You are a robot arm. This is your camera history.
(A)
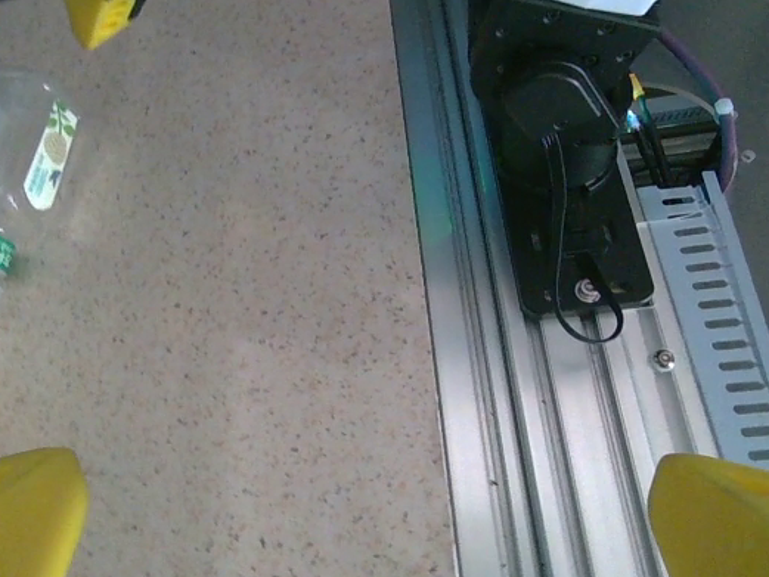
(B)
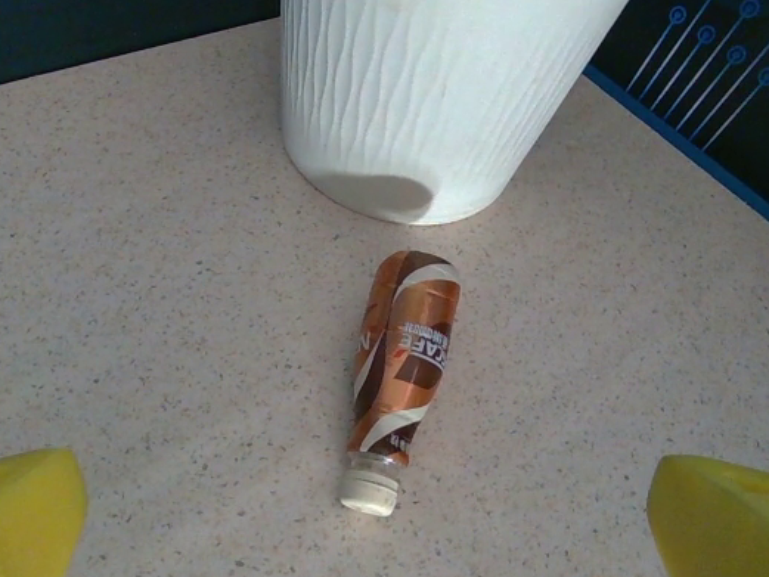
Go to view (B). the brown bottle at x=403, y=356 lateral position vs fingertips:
1 in right
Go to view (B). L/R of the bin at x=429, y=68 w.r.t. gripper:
right
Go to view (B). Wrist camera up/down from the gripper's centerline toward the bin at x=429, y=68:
up
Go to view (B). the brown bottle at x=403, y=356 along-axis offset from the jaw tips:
9 in
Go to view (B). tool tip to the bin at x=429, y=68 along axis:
12 in
